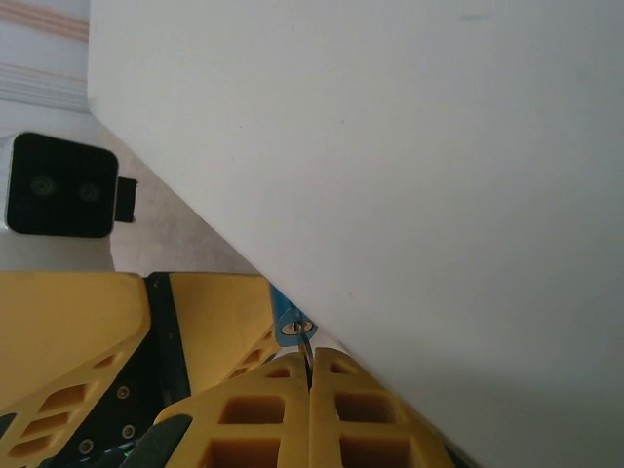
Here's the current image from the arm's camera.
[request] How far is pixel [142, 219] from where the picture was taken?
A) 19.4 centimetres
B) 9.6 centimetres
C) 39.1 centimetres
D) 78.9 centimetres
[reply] C
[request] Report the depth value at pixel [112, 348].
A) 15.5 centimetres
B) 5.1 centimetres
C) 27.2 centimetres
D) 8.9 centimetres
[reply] D
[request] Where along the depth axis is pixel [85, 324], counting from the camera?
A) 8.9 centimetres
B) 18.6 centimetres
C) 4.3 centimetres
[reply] A
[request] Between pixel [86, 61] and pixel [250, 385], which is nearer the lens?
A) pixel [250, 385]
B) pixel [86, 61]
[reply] A
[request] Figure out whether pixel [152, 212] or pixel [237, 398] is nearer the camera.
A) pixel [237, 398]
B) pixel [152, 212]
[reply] A
